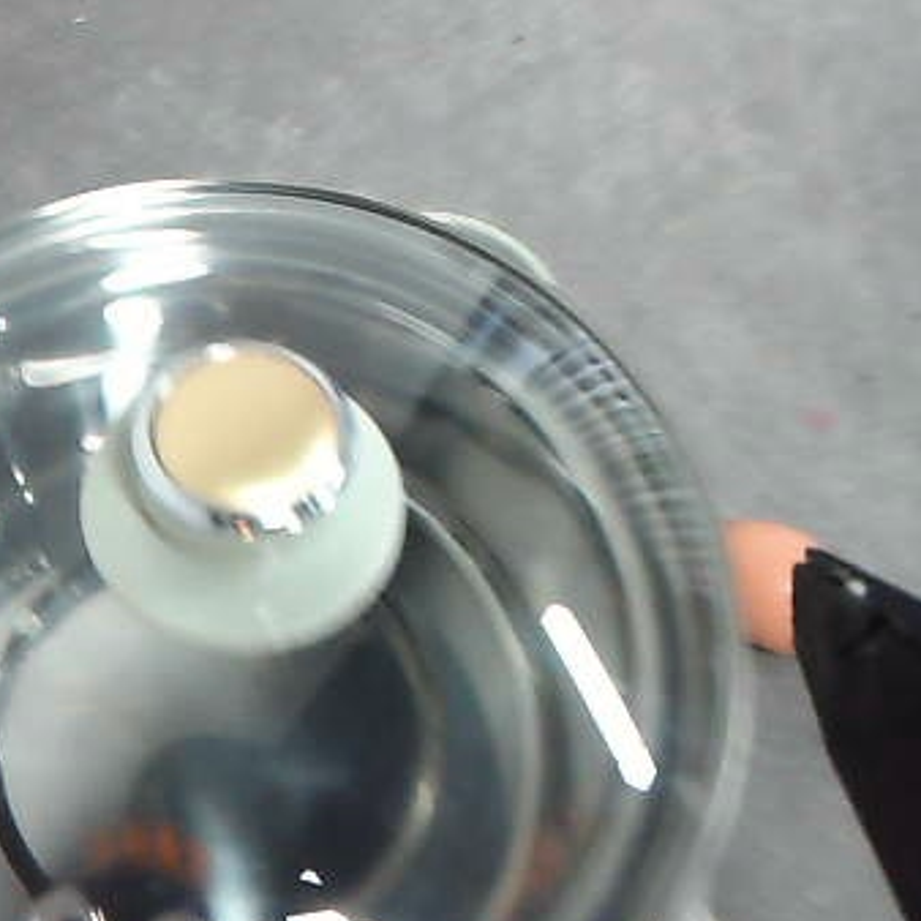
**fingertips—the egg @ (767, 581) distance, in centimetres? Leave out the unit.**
34.4

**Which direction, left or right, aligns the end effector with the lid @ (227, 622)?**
left

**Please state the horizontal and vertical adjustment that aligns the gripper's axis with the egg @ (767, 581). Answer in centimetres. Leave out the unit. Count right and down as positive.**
[13.8, 16.2]

